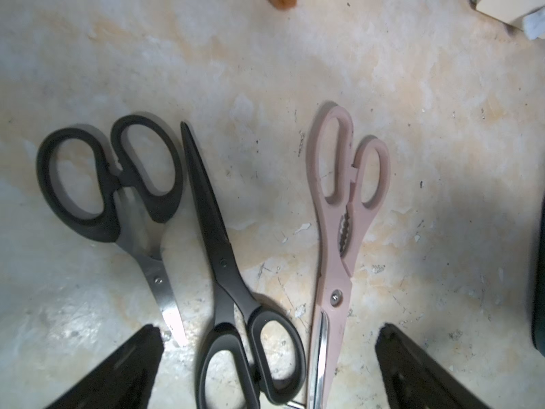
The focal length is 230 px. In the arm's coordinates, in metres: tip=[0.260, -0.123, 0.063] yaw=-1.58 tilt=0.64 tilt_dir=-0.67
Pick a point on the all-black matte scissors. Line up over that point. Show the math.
All-black matte scissors: pixel (221, 261)
Spot straight below the gripper: (244, 297)
Offset right in the picture ~ -0.013 m
Offset up in the picture ~ 0.021 m
Picture right, in the arm's axes = (cos(yaw), sin(yaw)) = (cos(-1.58), sin(-1.58)) = (-0.009, -1.000)
Picture up, in the arm's axes = (-sin(yaw), cos(yaw)) = (1.000, -0.009)
Move = offset right * picture right + offset up * picture up = -0.013 * (-0.009, -1.000) + 0.021 * (1.000, -0.009) = (0.021, 0.013) m
Target = tip + move = (0.260, -0.123) + (0.021, 0.013) = (0.281, -0.110) m
Length of the move = sqrt(0.021**2 + 0.013**2) = 0.025 m
Lined up already (within 0.02 m)? 0.025 >= 0.02, so no
